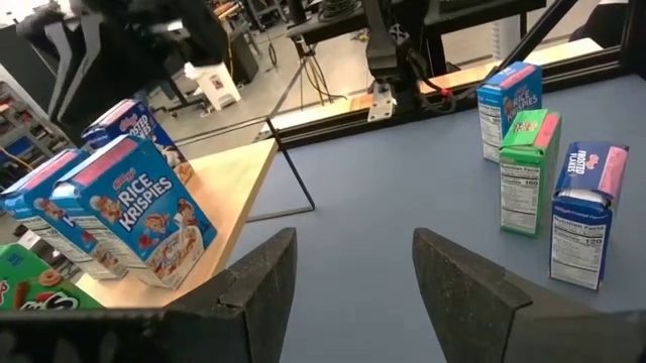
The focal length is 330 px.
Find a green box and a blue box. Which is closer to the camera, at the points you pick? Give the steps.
Green box: at (530, 141), depth ~ 30.7 cm
Blue box: at (126, 196), depth ~ 27.0 cm
Depths: 27.0 < 30.7
Closer to the camera: blue box
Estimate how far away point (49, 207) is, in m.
0.29
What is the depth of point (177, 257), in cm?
30.8
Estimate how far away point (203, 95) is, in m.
4.11
